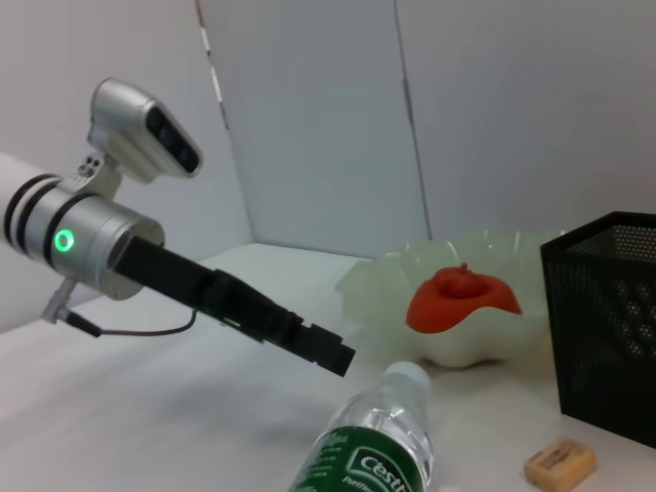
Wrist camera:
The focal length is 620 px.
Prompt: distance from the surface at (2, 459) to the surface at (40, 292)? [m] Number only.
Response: 0.378

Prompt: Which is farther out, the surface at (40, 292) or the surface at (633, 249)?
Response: surface at (40, 292)

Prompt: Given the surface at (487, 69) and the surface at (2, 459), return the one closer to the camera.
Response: surface at (2, 459)

